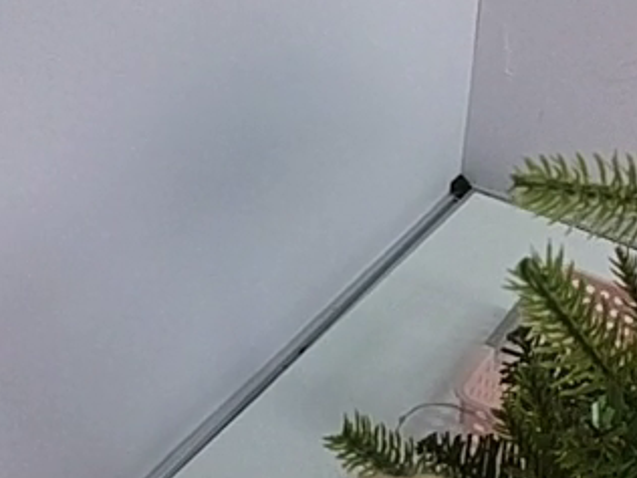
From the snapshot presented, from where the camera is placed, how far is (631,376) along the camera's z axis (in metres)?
0.14

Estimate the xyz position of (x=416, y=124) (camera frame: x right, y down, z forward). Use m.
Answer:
(0.109, -0.130, 0.764)

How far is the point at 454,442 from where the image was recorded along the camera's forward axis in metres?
0.22

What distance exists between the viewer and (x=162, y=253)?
49.0 centimetres

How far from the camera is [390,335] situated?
2.203 feet

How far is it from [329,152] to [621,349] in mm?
502

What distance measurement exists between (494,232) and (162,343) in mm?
456

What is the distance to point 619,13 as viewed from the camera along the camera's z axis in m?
0.70

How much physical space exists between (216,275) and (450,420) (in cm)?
23.6

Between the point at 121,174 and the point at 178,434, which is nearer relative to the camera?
the point at 121,174

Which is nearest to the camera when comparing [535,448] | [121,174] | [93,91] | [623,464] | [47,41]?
[623,464]

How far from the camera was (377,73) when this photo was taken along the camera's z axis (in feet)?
2.17

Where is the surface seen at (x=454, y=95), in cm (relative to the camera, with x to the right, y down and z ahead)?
(16.8, -17.9, 83.3)

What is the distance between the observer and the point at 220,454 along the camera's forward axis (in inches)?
21.76

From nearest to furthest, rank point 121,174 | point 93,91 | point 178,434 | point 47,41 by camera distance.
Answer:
point 47,41 → point 93,91 → point 121,174 → point 178,434

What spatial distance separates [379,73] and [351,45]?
67 millimetres

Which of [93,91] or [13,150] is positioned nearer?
[13,150]

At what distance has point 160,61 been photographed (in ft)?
1.41

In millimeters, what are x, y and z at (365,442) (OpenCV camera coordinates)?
(12, 53, 173)

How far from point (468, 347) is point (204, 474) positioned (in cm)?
28.2

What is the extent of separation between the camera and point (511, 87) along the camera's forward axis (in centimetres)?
82.9

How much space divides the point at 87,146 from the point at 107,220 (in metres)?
0.06

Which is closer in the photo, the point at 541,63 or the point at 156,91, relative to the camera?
the point at 156,91
